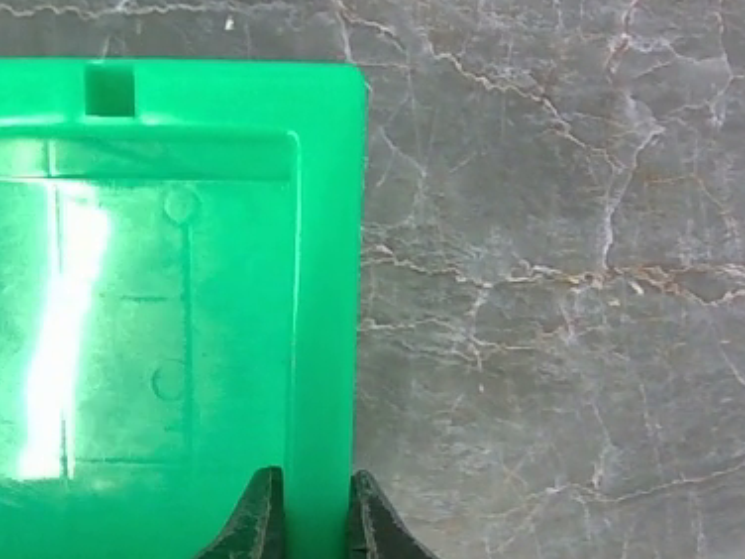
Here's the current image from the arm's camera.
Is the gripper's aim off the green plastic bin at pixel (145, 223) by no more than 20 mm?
no

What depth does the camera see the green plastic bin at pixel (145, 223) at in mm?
180 mm

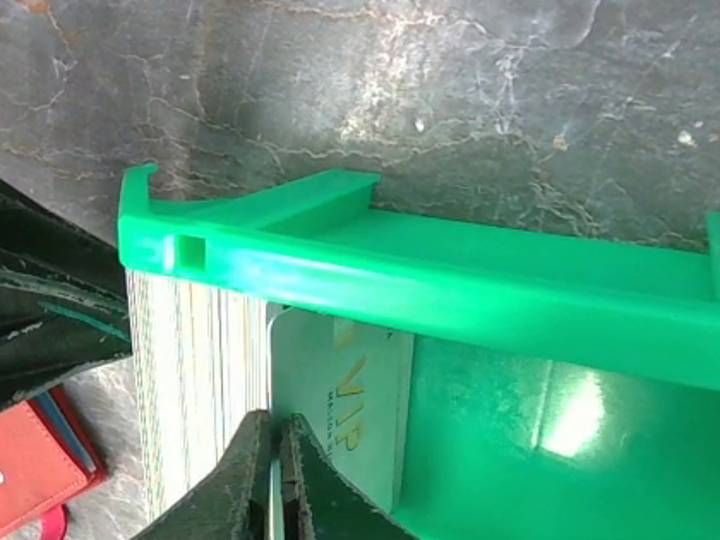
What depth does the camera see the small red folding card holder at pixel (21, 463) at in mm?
284 mm

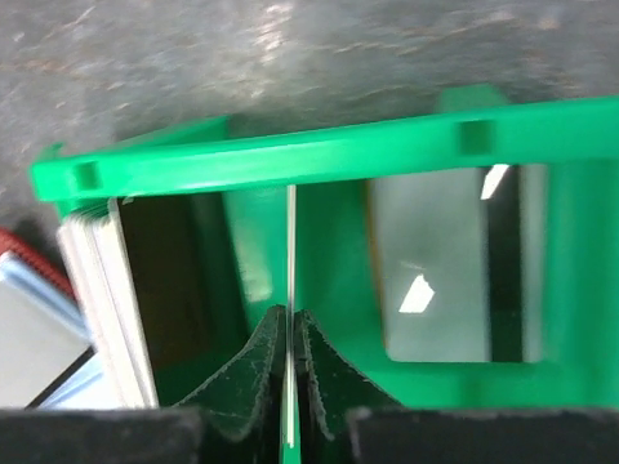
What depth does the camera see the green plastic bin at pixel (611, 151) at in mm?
91 mm

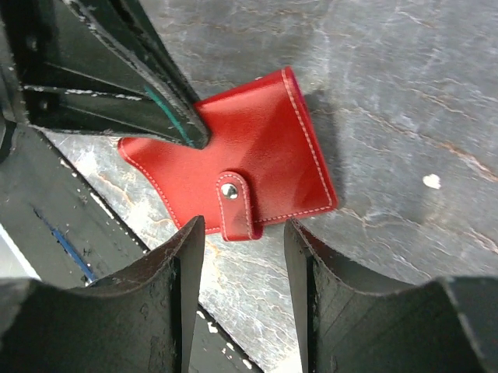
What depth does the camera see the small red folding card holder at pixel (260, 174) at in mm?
156 mm

